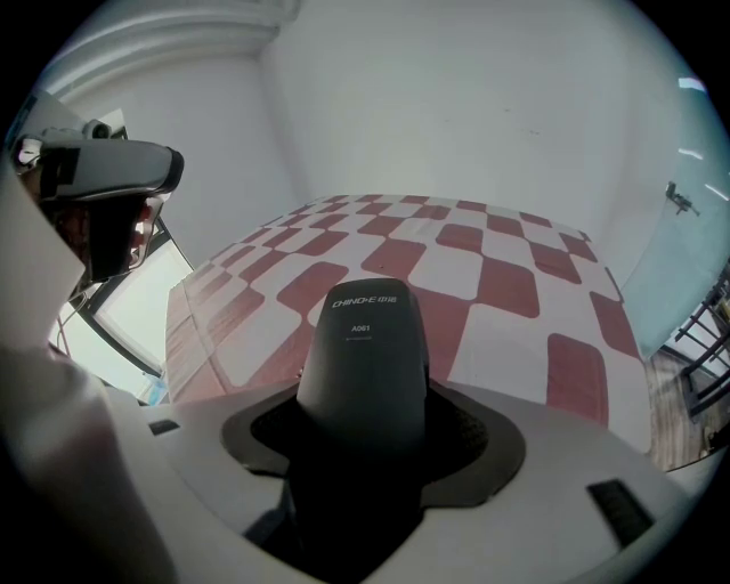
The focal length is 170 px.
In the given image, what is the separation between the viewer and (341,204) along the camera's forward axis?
0.461 metres

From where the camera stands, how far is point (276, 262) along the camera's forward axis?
26.6 centimetres

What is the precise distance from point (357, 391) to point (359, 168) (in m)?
0.578

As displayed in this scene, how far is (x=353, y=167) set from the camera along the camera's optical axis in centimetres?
47.3

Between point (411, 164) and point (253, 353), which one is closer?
point (253, 353)

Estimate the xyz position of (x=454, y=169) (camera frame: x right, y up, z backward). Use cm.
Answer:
(20.5, 28.7, -32.6)

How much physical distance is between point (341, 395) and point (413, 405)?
35 millimetres

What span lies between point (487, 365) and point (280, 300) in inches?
8.38

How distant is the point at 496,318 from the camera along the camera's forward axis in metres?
0.127

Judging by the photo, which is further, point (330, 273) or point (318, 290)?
point (330, 273)

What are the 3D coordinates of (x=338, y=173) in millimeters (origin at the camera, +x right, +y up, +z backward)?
(-97, 403, -516)

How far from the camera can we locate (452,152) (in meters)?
0.306

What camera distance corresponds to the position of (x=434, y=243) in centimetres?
22.7

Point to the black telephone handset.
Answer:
(366, 342)

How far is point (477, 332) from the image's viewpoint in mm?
123

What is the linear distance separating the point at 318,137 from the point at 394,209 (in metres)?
0.438

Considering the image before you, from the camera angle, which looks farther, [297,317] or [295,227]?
[295,227]

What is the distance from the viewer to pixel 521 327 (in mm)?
115
